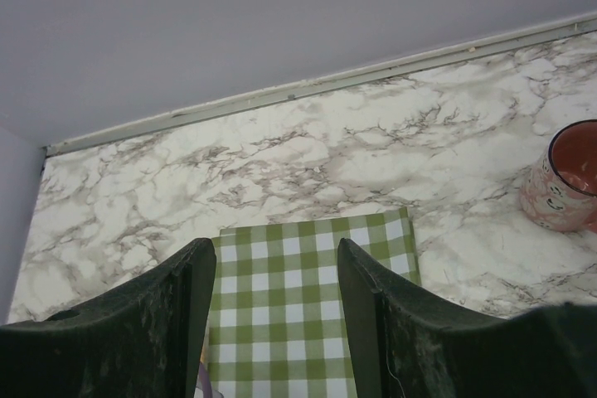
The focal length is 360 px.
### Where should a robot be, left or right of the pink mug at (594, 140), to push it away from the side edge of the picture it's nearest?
Right

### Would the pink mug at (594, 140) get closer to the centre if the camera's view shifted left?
No

